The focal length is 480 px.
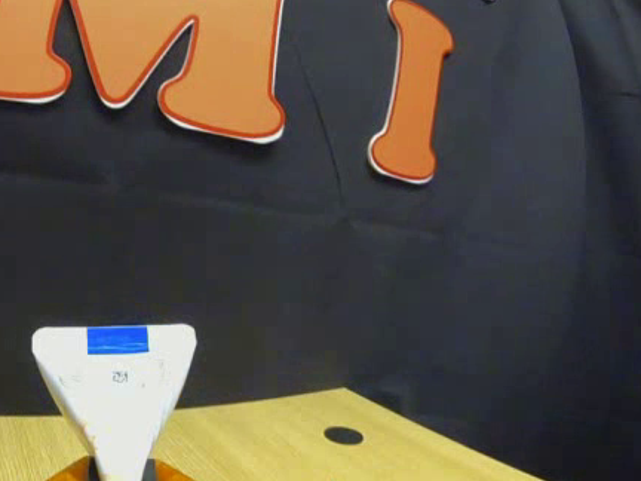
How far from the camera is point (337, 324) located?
0.718 m

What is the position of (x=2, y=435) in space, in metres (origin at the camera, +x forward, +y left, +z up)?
(0.409, 0.340, -0.263)

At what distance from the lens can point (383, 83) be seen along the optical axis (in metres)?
0.663

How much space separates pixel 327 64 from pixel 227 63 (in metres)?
0.149

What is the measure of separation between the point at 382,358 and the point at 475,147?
44.3 cm

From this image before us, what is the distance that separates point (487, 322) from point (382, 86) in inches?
24.03

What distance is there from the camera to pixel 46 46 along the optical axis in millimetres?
383

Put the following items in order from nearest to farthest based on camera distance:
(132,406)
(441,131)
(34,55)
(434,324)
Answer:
1. (132,406)
2. (34,55)
3. (441,131)
4. (434,324)

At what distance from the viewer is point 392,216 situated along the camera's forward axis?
28.61 inches

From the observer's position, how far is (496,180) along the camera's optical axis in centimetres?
89.6

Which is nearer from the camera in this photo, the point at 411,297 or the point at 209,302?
the point at 209,302

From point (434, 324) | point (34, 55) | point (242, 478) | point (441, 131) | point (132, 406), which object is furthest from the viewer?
point (434, 324)

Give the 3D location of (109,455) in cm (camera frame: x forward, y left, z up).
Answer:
(11.1, 5.4, -6.9)

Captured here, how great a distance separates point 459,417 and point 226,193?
851 millimetres

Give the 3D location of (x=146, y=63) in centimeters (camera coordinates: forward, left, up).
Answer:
(45.1, 17.0, 21.8)

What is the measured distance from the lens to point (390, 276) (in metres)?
0.760

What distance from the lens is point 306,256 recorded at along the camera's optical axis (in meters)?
0.644

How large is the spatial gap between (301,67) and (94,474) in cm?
56.7

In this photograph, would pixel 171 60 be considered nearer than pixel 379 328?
Yes

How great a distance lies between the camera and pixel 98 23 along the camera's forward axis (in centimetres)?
41.0

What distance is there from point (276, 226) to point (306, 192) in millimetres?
64

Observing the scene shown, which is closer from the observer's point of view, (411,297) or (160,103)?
(160,103)

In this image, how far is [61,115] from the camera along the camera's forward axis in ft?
1.355
